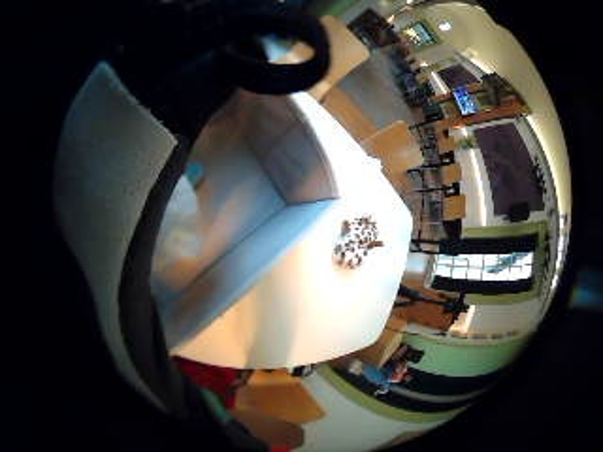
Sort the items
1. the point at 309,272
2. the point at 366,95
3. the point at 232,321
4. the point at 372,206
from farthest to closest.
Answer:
the point at 366,95
the point at 372,206
the point at 309,272
the point at 232,321

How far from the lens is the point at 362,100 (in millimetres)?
1647

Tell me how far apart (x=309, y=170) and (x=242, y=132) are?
200 mm

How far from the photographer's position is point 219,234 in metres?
0.246

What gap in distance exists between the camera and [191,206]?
219mm

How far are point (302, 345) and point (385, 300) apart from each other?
44.1 centimetres

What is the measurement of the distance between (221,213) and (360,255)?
32.8 cm

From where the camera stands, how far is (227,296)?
4.55 inches

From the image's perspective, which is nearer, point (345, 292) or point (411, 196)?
point (345, 292)

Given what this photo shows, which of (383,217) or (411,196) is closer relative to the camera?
(383,217)

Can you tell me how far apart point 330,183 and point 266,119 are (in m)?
0.145

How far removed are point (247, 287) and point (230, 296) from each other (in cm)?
1.9

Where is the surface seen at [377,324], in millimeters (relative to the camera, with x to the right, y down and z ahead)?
(345, 519, 529)

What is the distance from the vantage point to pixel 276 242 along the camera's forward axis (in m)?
0.172

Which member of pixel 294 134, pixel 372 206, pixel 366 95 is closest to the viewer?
pixel 294 134

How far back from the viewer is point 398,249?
595 mm

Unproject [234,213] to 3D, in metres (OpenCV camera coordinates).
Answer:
(-0.141, -0.007, 0.263)

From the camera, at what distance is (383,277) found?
0.527 m

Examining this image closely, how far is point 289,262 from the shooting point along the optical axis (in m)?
0.319

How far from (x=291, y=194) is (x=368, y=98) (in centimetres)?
248.3

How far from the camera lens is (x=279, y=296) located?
0.995ft

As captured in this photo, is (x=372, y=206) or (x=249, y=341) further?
(x=372, y=206)

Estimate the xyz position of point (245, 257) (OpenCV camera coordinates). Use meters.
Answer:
(-0.083, 0.054, 0.182)
